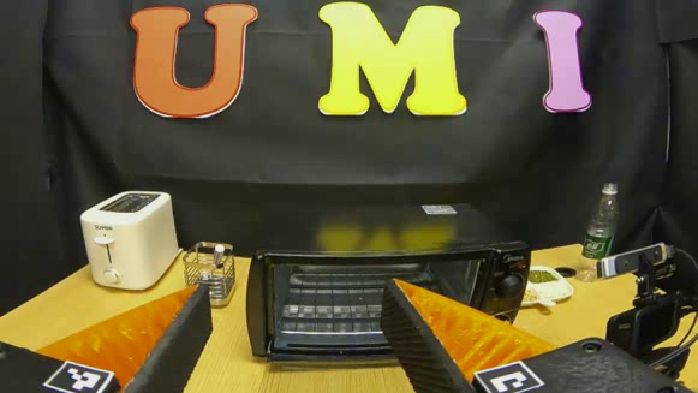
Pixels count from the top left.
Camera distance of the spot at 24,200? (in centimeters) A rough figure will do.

About 63 cm from the camera.

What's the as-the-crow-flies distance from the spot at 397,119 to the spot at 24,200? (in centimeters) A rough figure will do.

That's roughly 86 cm.

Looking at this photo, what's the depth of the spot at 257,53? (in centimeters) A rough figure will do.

Estimated at 74 cm.

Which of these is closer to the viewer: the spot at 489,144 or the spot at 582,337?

The spot at 582,337 is closer to the camera.

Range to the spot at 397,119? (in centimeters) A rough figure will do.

Around 78 cm.

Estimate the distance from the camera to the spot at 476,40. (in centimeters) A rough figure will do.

I'd estimate 77 cm.

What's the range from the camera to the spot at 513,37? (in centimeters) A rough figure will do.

The spot at 513,37 sits about 76 cm away.

